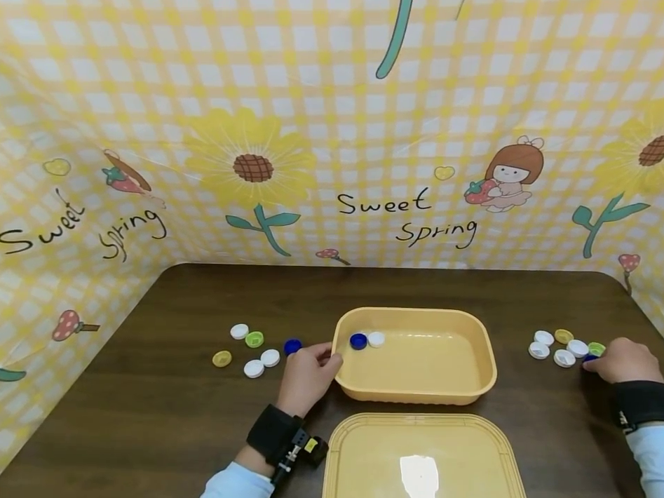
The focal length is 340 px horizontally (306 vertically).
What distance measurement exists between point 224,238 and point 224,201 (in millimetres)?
118

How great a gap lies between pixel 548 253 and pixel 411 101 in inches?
18.50

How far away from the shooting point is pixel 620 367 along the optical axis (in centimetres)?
42.0

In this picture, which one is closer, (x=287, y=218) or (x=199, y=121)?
(x=199, y=121)

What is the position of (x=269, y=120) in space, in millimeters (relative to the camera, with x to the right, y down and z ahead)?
(-81, -188, 460)

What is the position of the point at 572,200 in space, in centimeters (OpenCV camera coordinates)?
(42.2, -9.5, 55.9)

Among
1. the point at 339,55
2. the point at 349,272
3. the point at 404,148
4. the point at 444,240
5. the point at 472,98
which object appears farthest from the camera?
the point at 349,272

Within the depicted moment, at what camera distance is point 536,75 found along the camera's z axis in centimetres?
42.0

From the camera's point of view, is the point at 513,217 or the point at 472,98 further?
the point at 513,217

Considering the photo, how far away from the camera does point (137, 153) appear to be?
0.525m

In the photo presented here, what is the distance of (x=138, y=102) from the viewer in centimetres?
46.9

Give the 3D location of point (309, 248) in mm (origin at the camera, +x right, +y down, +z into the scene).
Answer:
(-45, -1, 706)

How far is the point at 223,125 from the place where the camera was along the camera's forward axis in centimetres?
47.4

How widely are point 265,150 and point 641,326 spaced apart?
740mm

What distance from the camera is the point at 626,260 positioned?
2.079 ft

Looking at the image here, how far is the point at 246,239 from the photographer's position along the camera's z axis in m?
0.697

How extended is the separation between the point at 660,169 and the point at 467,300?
0.405 m

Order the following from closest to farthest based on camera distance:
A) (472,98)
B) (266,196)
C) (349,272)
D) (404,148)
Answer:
(472,98) → (404,148) → (266,196) → (349,272)

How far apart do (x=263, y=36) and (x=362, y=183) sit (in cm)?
24.7

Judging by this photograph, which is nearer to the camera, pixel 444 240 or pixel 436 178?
pixel 436 178

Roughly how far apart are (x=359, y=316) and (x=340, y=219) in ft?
0.638

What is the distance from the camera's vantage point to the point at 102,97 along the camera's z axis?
473 millimetres

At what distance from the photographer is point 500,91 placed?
429mm
